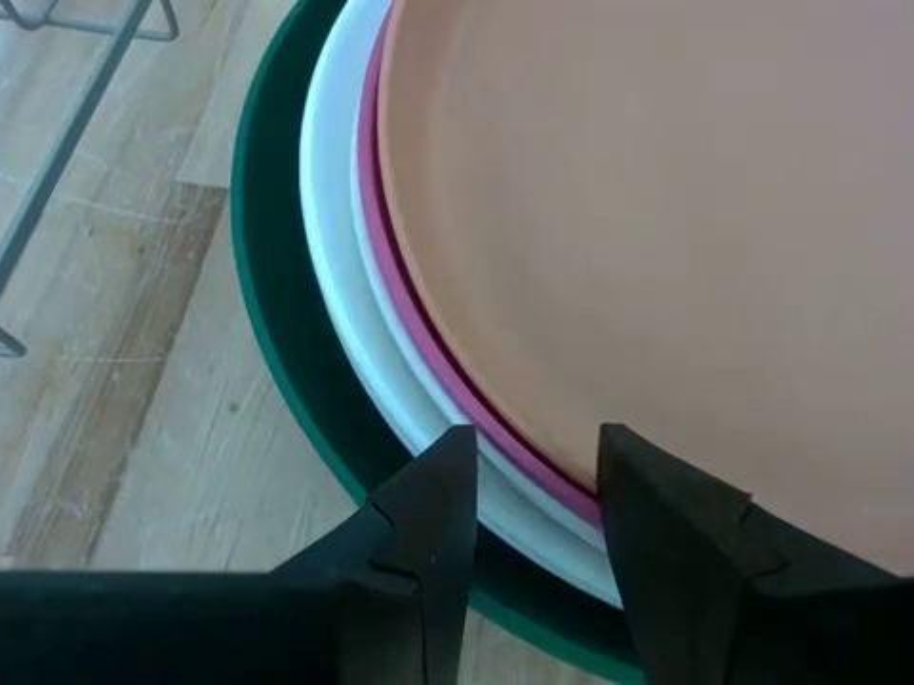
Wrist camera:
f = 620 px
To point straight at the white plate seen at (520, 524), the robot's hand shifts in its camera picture down.
